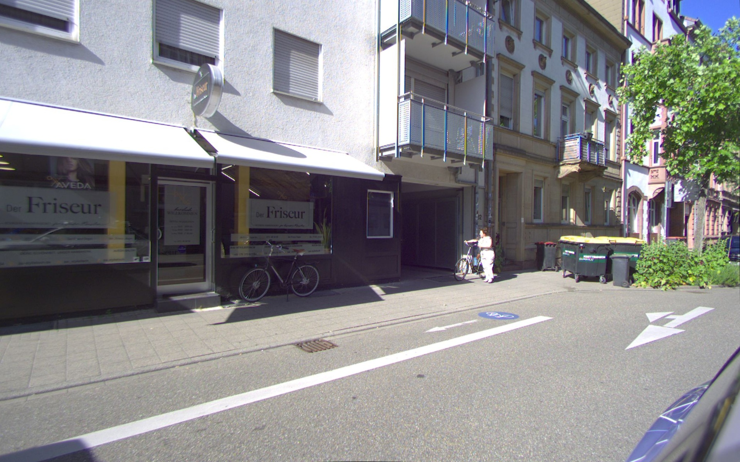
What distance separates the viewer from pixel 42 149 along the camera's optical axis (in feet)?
14.4

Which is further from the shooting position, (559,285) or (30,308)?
(559,285)

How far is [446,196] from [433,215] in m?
0.84

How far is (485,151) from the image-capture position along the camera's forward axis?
10.4 meters

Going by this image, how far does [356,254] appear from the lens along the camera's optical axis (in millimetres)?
9401

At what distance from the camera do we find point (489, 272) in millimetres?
11038

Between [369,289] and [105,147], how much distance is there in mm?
5988

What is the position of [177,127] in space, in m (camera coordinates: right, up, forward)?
(-3.23, 1.64, 6.59)

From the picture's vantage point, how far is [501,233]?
14.5 metres

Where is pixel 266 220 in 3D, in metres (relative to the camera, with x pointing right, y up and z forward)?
(-2.06, 0.13, 7.98)

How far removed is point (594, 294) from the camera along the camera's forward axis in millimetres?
9413

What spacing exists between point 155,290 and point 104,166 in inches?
85.0

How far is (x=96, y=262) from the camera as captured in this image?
622 centimetres

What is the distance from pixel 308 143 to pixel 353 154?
53.2 inches

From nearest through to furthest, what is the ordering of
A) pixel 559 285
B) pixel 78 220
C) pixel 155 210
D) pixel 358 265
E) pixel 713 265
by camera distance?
pixel 78 220
pixel 155 210
pixel 358 265
pixel 559 285
pixel 713 265

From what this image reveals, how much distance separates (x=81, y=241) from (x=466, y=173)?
996cm

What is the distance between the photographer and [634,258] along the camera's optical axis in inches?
462

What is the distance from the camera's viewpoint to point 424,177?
1096cm

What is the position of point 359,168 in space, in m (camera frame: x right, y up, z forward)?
(-0.12, 1.11, 7.58)

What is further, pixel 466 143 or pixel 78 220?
pixel 466 143

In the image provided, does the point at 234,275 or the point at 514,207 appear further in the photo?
the point at 514,207

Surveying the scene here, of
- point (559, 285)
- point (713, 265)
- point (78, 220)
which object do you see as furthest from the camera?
point (713, 265)

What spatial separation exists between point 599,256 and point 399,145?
7234mm
